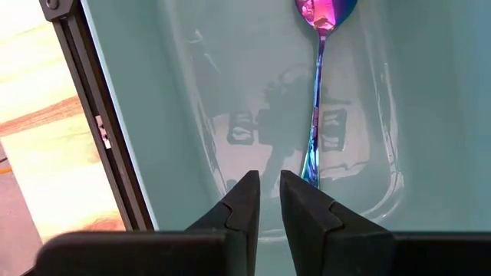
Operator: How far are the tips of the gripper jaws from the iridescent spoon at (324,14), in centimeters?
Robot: Approx. 12.6 centimeters.
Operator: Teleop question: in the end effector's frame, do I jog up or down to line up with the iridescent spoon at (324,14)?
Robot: Up.
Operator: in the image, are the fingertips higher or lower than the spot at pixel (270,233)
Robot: Higher.
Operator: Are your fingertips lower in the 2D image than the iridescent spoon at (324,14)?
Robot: Yes.
